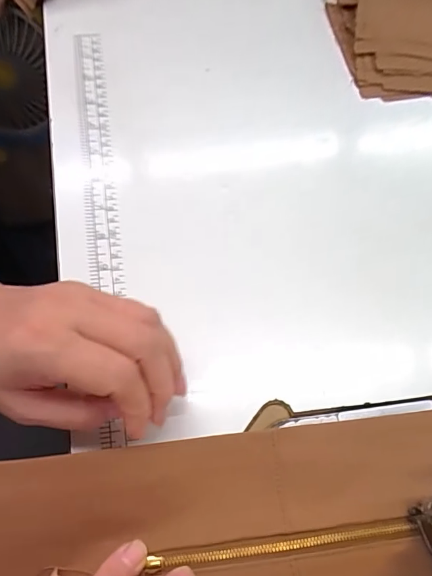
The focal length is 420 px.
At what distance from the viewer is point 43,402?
212 millimetres

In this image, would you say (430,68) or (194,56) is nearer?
(430,68)

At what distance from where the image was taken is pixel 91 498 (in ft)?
0.66

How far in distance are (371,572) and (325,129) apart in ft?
1.70

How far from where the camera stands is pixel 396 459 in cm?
24.0

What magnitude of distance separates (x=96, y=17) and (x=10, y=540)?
0.43 metres

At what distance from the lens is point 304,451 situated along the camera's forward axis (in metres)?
0.23

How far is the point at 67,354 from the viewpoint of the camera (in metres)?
0.19

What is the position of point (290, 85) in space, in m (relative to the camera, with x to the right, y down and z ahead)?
(0.080, -0.203, 0.543)

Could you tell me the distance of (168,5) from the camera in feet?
1.52

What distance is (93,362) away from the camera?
19.5cm

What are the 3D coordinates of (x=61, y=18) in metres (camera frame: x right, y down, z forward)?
(-0.132, -0.212, 0.431)

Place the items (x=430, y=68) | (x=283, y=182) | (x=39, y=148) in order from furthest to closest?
(x=39, y=148), (x=283, y=182), (x=430, y=68)

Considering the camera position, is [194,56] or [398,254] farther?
[398,254]

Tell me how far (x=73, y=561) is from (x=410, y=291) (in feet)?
2.19

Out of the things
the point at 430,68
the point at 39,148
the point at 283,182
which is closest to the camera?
the point at 430,68

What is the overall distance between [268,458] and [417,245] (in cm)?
56.4

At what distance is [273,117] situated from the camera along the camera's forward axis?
0.58m

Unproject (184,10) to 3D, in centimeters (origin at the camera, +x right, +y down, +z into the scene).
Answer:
(-3.0, -23.3, 46.6)

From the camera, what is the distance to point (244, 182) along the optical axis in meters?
0.65

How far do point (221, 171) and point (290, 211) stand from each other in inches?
4.79

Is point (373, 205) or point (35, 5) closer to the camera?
point (35, 5)

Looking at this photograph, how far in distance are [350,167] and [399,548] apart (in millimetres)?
521
